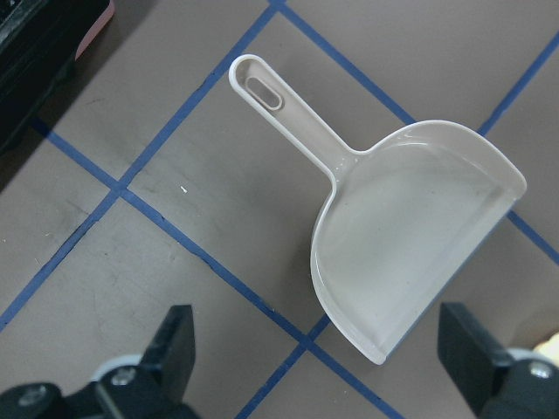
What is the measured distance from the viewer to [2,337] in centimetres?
39.1

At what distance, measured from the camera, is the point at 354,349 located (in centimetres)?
41.9

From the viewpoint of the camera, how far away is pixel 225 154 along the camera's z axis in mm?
399

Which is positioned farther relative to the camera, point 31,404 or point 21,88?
point 21,88

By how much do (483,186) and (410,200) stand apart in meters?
0.077

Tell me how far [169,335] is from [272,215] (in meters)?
0.290

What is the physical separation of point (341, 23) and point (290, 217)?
0.199 metres

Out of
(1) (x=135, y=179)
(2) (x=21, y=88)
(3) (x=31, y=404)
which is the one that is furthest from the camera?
(1) (x=135, y=179)

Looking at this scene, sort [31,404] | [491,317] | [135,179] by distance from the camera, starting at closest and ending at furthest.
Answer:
1. [31,404]
2. [135,179]
3. [491,317]

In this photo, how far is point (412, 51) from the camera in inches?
16.09

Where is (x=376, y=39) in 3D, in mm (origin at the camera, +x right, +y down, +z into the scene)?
(90, -168, 405)

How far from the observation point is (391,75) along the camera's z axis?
40.8cm

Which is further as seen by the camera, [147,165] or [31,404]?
[147,165]

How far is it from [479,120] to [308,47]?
0.620 ft

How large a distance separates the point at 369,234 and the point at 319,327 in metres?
0.108

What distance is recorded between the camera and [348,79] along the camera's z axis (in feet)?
1.329

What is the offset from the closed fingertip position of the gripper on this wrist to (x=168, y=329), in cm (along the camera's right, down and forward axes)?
(-4.7, -0.2, -3.6)

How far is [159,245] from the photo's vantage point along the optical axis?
398 millimetres

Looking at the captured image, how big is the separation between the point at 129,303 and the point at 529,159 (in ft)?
1.416

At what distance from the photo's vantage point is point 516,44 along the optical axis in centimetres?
41.6

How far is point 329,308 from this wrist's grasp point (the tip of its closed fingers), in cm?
22.9

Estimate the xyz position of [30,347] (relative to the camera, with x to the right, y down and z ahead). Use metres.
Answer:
(-0.248, 0.135, 0.393)

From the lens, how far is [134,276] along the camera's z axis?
1.305ft

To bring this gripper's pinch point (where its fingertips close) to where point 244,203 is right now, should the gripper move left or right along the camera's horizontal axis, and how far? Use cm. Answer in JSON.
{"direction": "left", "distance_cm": 5.3}

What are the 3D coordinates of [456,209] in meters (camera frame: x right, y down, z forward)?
(0.173, 0.001, 0.416)

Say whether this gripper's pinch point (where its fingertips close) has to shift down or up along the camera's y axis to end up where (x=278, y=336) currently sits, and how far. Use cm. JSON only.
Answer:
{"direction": "down", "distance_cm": 9.1}
